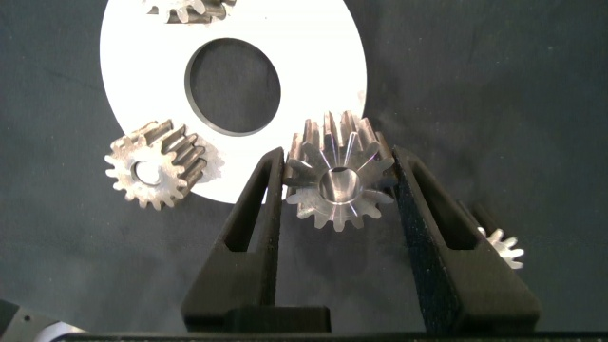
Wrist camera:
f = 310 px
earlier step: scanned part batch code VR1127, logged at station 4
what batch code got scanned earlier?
the batch code scanned was VR1127.

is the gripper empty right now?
no, it's holding a metal gear between its fingers.

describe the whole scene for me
a black two-fingered gripper is holding a shiny metal gear over a dark surface. behind it there's a flat white ring with a round hole, with one gear at its lower left edge and another partly cut off at the top. another gear is partly hidden behind the right finger.

Need depth of the smaller gear @ (338,190) from the camera. In meters, please. Answer in a sentence.
The camera depth at the smaller gear @ (338,190) is 0.114 metres.

what's the real distance point (244,100) to the smaller gear @ (338,190)
In meters, please. Answer in a sentence.
distance from point (244,100) to the smaller gear @ (338,190) is roughly 0.083 metres

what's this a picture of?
a robot gripper holding a metal gear above a dark surface with a white ring and some other gears on it.

how far away is point (154,47) from the camera in this shot
In meters, please. Answer in a sentence.
Relative to the camera, point (154,47) sits at a depth of 0.154 metres.

Estimate depth: point (551,97). In meters, please. Answer in a sentence.
Point (551,97) is at a depth of 0.158 metres.

